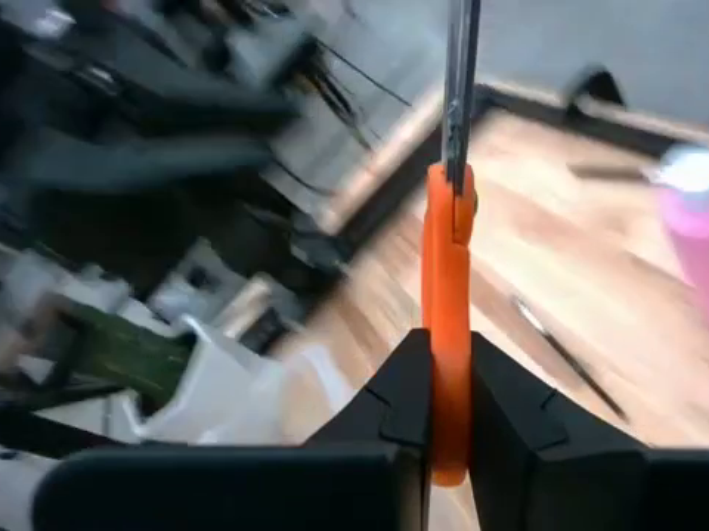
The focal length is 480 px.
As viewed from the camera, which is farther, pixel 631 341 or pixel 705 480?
pixel 631 341

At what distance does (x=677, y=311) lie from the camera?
1.172 feet

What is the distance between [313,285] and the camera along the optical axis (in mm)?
693

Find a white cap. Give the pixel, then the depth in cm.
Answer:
(696, 170), 23.6 cm

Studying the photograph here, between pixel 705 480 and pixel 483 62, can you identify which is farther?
pixel 483 62

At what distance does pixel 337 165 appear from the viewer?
2863mm

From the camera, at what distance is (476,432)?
8.1cm

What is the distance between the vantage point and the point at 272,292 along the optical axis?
0.730 meters

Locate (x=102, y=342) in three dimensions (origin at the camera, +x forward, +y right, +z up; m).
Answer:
(0.511, -0.254, -0.079)

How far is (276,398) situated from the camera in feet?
2.008

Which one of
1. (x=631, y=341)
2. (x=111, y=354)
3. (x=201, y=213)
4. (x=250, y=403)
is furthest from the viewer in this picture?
(x=250, y=403)

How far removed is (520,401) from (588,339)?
1.235 ft

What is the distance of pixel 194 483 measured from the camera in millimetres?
36

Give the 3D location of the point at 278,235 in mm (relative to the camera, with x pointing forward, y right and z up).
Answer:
(644, -98, 40)

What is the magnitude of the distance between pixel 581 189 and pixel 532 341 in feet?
0.581

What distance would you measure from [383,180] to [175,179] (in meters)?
0.594

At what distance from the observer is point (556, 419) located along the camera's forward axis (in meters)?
0.062

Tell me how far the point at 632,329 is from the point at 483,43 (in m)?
2.593
